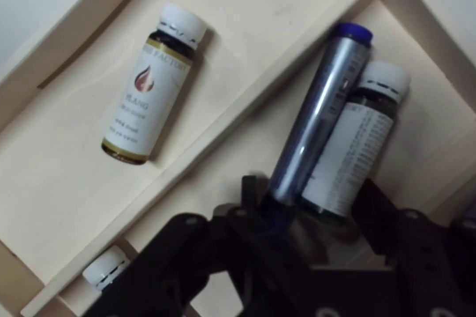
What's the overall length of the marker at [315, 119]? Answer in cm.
I make the marker at [315, 119] about 9.0 cm.

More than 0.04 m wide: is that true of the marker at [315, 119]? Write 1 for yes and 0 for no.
0

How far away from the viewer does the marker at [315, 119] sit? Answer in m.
Maybe 0.153 m.

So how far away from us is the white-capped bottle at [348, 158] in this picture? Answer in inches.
6.0 in or so.

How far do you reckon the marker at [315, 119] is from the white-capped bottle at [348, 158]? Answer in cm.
That's roughly 2.4 cm.

